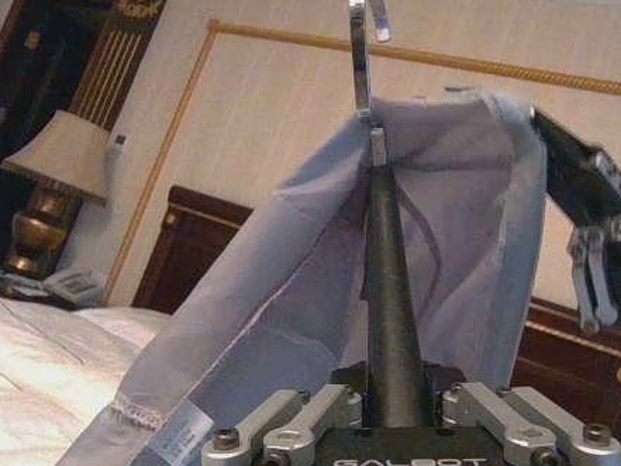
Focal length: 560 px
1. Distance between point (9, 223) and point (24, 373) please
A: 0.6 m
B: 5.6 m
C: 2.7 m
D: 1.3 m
C
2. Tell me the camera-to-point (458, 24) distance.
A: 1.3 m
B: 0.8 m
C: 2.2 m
C
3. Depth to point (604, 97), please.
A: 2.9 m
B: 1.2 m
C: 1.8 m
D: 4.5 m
C
